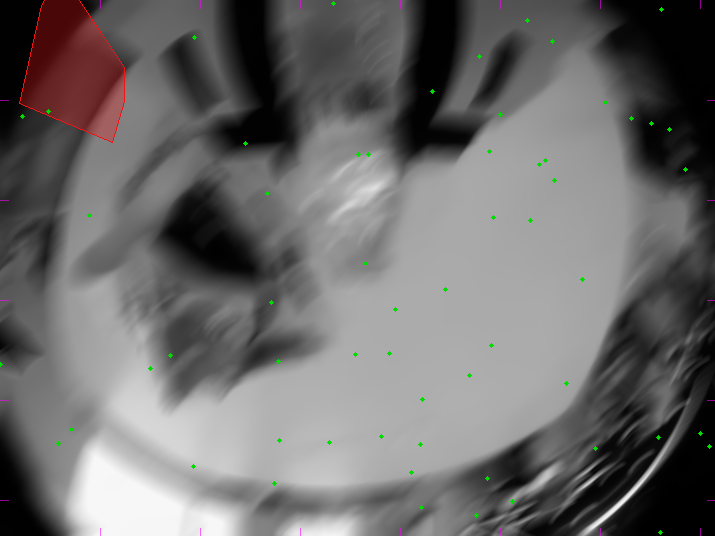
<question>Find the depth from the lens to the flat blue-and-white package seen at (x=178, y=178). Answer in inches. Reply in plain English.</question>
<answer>4.9 inches.</answer>
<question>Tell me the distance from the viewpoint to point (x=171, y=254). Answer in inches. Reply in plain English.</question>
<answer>Roughly 4.5 inches from the viewpoint.</answer>
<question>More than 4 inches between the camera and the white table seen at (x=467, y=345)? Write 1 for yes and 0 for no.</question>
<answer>1</answer>
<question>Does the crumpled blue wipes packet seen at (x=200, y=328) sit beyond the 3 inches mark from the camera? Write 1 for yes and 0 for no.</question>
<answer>1</answer>
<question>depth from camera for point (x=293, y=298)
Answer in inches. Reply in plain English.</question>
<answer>Its depth is about 6.6 inches.</answer>
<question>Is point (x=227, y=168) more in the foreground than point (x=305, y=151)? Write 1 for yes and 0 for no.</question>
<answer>0</answer>
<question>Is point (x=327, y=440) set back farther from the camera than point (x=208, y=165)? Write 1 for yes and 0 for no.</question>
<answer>1</answer>
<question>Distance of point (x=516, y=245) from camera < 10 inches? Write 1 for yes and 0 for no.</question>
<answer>1</answer>
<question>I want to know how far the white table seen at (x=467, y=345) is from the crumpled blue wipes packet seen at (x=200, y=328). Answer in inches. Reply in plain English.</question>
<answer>approx 9.5 inches</answer>
